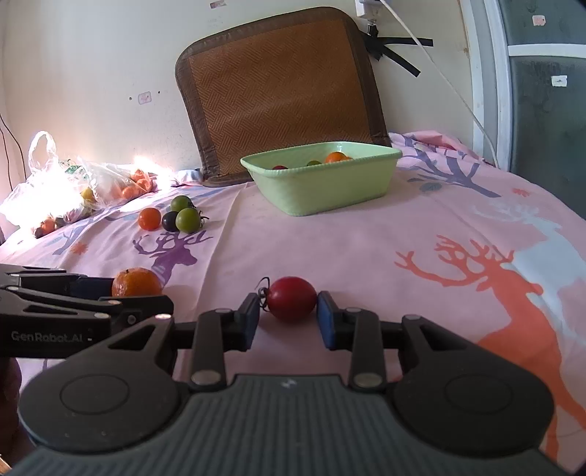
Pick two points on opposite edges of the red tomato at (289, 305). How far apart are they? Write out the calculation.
Real size ≈ 2.5 cm
Opposite edges: (285, 276), (292, 323)
Size in pixels = √((292 − 285)² + (323 − 276)²) = 48 px
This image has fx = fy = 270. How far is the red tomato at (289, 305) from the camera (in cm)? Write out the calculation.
Distance = focal length × real size / size in pixels = 270 × 2.5 / 48 = 14.1 cm
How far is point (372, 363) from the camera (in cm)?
6.2
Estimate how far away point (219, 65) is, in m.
0.46
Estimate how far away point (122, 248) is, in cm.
28.2
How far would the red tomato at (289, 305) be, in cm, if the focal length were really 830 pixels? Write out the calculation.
Distance = focal length × real size / size in pixels = 830 × 2.5 / 48 = 43.2 cm
